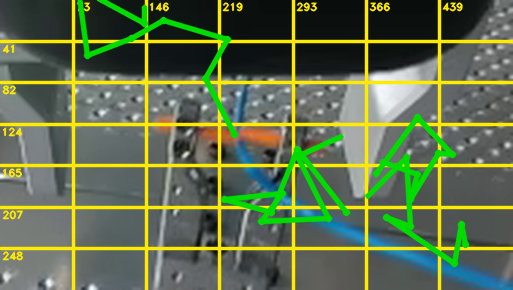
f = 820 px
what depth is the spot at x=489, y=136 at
51.9 cm
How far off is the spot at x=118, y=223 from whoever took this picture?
40.8 cm
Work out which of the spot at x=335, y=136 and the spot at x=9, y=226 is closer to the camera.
the spot at x=9, y=226
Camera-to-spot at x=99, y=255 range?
38.8 cm
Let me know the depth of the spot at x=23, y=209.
40.6 cm
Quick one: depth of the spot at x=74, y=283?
37.2 cm
